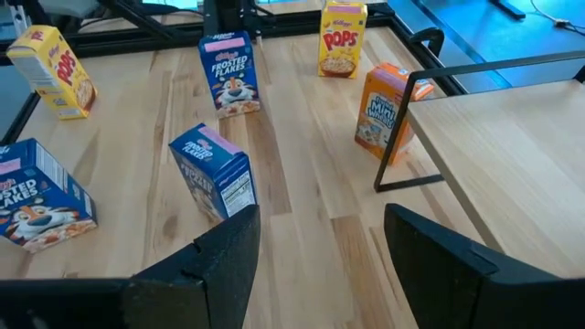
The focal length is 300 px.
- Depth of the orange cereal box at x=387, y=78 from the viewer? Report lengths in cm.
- About 35.8 cm
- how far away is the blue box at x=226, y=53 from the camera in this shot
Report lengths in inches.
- About 16.4 in
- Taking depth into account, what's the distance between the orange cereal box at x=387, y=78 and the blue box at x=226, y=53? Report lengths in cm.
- About 22.3 cm
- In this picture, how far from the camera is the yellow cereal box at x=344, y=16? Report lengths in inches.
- About 19.2 in
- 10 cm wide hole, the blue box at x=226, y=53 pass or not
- Yep
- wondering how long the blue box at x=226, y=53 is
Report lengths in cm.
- About 12.6 cm
